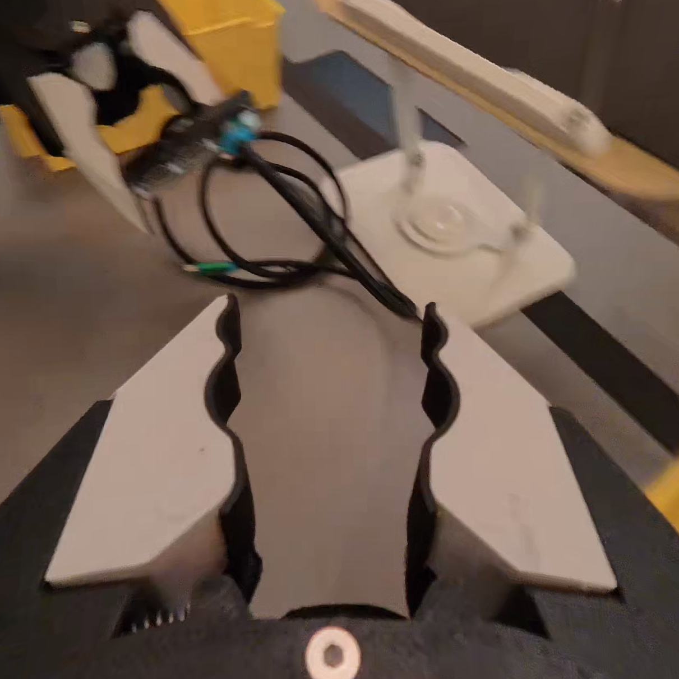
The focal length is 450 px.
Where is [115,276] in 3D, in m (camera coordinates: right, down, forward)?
(-0.204, -0.057, 0.407)

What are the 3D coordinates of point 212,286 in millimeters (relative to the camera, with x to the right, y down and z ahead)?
(-115, -48, 405)

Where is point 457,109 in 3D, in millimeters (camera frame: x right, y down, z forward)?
(144, -282, 564)

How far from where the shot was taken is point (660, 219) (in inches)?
58.42

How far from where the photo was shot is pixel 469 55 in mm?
275

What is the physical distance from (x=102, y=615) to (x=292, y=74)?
2.173ft

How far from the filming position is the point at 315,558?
11.38 inches

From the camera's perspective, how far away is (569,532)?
0.07 meters

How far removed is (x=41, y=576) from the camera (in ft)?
0.20

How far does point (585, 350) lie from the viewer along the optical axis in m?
0.38

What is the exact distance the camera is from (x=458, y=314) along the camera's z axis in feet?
1.29

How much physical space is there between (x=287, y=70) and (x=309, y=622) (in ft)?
2.21

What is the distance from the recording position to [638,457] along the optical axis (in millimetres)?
332

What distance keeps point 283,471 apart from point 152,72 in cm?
28.2

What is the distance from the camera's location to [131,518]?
0.220 feet
